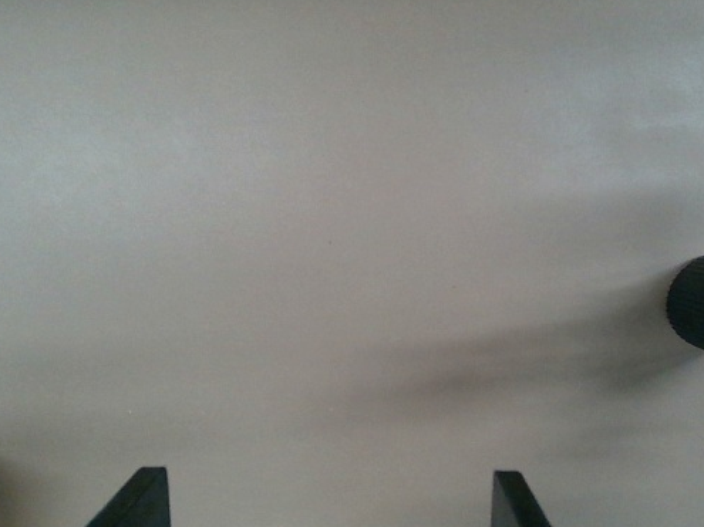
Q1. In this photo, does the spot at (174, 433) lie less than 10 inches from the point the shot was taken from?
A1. no

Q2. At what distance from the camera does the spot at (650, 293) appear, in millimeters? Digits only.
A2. 546

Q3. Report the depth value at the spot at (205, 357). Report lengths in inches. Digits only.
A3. 22.5

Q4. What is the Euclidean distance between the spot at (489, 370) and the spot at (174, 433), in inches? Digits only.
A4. 13.3

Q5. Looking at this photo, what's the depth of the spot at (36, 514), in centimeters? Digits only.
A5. 59.6

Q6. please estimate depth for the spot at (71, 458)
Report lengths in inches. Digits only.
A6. 23.1

